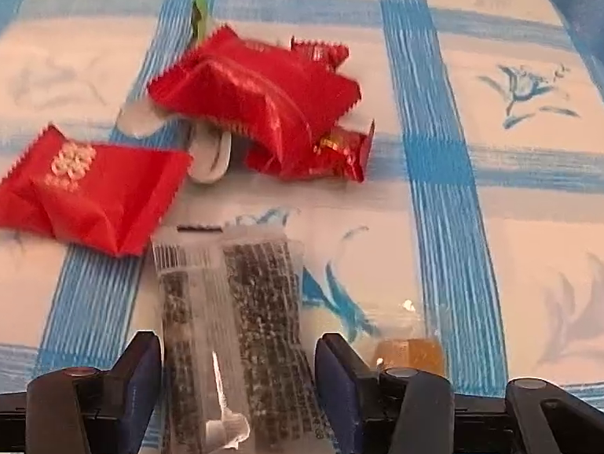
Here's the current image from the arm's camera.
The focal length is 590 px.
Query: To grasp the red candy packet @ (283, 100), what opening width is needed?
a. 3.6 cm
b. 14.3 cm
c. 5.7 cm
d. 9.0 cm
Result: a. 3.6 cm
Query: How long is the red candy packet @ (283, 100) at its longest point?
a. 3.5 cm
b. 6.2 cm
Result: b. 6.2 cm
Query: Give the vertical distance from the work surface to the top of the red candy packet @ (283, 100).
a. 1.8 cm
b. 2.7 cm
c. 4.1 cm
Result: c. 4.1 cm
